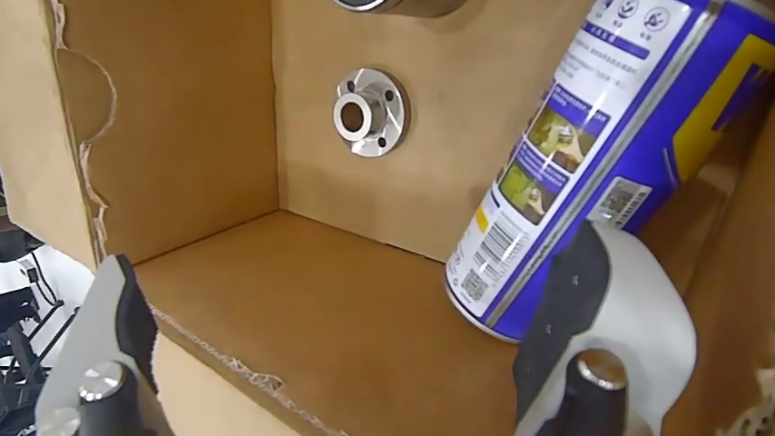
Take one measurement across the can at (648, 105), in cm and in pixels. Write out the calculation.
True span ~ 6.4 cm
Edges: (571, 44), (709, 153)
Apparent span = sqrt((709 - 571)**2 + (153 - 44)**2) = 176 px
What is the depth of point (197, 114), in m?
0.268
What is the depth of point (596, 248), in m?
0.092
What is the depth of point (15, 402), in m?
2.581
